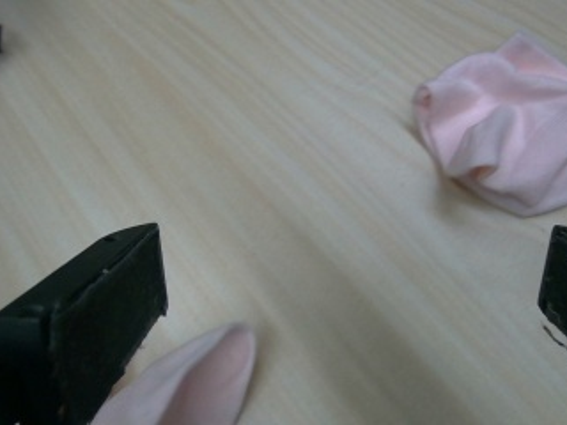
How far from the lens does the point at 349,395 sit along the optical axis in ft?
0.540

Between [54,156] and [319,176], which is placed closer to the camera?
[319,176]

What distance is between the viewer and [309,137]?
0.209 m

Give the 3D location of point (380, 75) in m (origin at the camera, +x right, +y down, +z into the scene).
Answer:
(0.055, -0.078, 0.213)

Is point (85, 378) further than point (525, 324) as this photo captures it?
No

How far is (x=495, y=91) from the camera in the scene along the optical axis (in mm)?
181

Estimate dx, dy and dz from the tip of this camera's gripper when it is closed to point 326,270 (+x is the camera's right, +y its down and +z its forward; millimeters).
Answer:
(3, 21, 73)

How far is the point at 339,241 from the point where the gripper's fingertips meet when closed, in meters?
0.077

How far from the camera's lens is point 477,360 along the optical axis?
15.9cm

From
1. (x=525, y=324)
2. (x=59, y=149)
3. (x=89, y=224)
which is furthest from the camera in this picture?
(x=59, y=149)

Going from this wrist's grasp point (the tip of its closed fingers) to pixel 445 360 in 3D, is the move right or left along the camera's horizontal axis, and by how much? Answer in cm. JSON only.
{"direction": "right", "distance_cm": 5.2}

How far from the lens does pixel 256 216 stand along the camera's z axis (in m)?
0.199

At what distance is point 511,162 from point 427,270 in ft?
0.204

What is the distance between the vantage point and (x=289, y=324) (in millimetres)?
179

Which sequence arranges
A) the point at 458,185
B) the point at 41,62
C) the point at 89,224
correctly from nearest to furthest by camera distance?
1. the point at 458,185
2. the point at 89,224
3. the point at 41,62

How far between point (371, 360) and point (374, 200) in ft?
0.247

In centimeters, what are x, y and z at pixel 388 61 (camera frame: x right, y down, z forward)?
(6.0, -8.7, 21.5)

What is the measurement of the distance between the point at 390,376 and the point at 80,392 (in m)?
0.134

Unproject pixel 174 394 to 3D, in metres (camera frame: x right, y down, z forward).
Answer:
(-0.046, 0.077, 0.166)

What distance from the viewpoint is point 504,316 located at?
0.533 ft

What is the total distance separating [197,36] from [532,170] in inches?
8.13

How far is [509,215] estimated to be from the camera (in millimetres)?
176

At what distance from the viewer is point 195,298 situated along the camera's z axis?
0.628ft

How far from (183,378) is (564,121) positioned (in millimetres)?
202

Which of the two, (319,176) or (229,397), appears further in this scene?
(319,176)

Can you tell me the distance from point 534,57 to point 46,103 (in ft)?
0.914

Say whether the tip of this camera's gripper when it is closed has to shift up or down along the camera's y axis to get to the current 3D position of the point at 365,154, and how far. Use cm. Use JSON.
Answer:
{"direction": "up", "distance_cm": 3.7}
